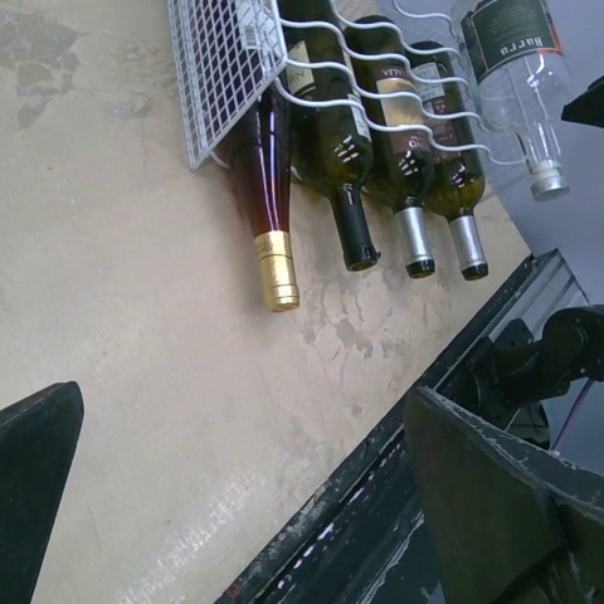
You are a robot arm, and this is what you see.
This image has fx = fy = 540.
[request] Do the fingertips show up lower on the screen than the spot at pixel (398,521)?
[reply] no
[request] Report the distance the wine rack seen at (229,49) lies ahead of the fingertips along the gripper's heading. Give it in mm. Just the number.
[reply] 359
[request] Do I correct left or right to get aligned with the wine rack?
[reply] left
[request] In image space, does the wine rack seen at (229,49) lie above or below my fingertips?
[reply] above
